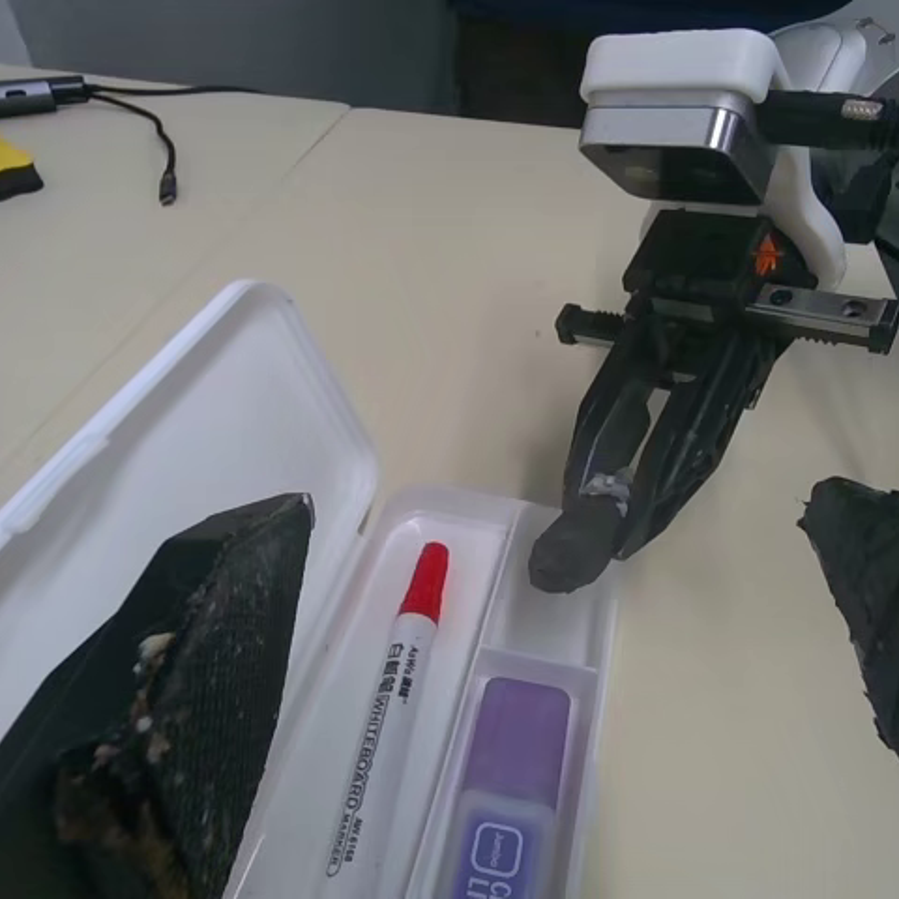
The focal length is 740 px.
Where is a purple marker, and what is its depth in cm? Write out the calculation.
Pixel: (502, 823)
Endpoints: (461, 785), (556, 804)
Apparent size = √((556 − 461)² + (804 − 785)²) = 97 px
Real size ≈ 2.7 cm
Distance = focal length × real size / apparent size = 740 × 2.7 / 97 = 20.6 cm
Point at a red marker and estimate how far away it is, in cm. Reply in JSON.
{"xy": [369, 796], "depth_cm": 20.1}
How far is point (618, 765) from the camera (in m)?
0.214
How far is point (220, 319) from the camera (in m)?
0.198
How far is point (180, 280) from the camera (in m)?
0.399
